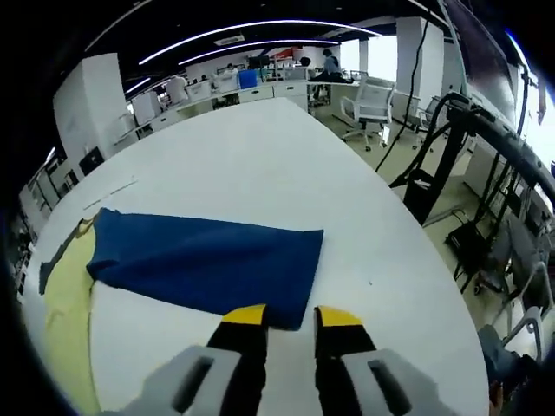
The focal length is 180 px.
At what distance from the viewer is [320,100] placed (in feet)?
12.039

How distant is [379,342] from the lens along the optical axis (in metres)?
0.104

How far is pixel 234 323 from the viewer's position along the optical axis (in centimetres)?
8.6

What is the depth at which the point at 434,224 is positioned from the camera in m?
1.240

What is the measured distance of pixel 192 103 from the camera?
1596 millimetres

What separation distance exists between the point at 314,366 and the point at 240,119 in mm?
651

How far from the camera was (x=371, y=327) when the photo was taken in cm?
11.4

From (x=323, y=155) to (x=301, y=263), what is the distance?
0.212 meters

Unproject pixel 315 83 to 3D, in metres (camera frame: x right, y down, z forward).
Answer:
(0.337, -1.703, 1.761)

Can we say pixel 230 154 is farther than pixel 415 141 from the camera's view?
No

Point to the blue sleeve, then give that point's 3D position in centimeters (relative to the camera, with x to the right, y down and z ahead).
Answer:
(208, 261), at (-7.7, 3.9, 16.4)

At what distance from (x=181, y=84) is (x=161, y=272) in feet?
14.776

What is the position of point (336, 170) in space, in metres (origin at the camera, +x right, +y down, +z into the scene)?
(0.073, -0.077, 0.261)

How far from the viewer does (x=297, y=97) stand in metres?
1.806

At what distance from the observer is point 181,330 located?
11.9cm

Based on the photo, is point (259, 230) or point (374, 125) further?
point (374, 125)

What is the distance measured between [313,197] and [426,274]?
0.158 metres

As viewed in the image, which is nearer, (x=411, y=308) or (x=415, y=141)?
(x=411, y=308)

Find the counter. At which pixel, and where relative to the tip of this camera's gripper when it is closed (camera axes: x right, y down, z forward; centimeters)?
(261, 165), offset (-5.5, -14.9, 16.1)
